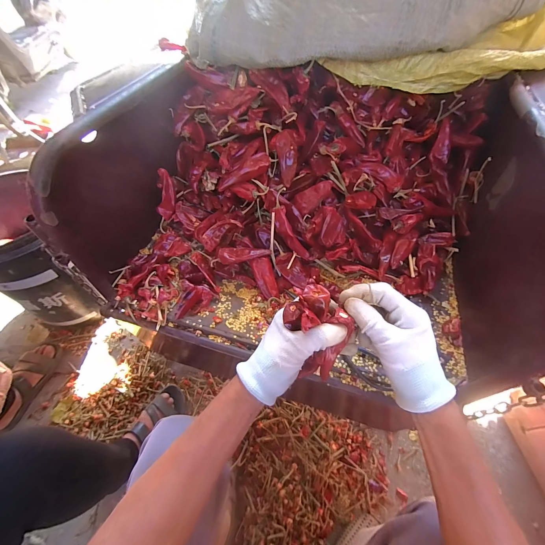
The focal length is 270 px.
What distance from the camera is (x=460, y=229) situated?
17.59 inches

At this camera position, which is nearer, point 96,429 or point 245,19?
point 245,19

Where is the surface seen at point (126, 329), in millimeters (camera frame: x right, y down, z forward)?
(-446, 174, 821)

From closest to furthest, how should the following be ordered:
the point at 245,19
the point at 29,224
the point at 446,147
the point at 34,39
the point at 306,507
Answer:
the point at 29,224, the point at 245,19, the point at 446,147, the point at 306,507, the point at 34,39

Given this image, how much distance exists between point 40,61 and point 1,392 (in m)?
2.314

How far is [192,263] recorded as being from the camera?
1.457 ft

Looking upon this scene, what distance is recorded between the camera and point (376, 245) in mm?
431

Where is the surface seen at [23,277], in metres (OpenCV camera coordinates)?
(-0.567, 0.012, 0.611)

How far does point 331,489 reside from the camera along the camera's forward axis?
0.627m

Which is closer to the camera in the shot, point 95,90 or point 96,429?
point 95,90

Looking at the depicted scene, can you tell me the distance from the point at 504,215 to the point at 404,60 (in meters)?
0.263

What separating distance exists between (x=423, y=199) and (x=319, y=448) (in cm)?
60.2

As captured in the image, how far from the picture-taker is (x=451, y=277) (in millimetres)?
449

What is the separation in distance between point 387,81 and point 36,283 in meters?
0.831

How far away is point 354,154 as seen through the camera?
481 mm

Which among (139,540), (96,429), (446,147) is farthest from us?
(96,429)

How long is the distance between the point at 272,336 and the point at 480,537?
252 mm

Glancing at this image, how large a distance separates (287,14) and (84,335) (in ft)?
3.003

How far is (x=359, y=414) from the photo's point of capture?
0.722m

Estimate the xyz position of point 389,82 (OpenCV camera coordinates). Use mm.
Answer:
(173, -283, 398)

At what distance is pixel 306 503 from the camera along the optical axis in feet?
1.928

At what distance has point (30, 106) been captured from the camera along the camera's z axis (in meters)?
1.701

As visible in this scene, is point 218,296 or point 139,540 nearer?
point 139,540
